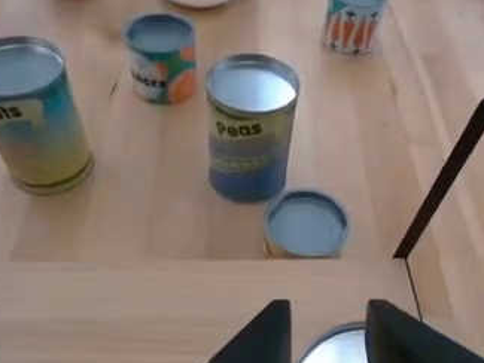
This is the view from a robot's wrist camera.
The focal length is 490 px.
Q1. Using depth, how far is the can @ (x=11, y=67) from the short carrot tin @ (x=160, y=33)?
A1. 146 mm

Q2. Sanity check: how long is the short carrot tin @ (x=160, y=33) really?
A2. 81 mm

Q3. How about the short carrot tin @ (x=160, y=33), does it exceed 20 mm across? Reply YES or NO.
A3. YES

Q4. Can you tell how far the can @ (x=11, y=67) is from the camera?
A4. 332 mm

Q5. distance camera the short carrot tin @ (x=160, y=33)
A5. 436 mm

